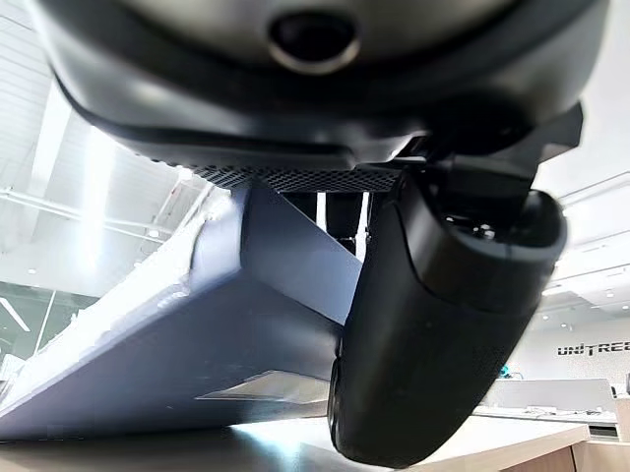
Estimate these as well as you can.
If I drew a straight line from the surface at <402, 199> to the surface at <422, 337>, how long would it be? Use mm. 33
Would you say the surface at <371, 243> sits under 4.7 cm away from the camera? nope
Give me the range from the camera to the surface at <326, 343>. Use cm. 11.2
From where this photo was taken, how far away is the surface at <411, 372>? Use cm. 7.6
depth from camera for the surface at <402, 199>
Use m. 0.068
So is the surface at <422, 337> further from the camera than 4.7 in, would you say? nope
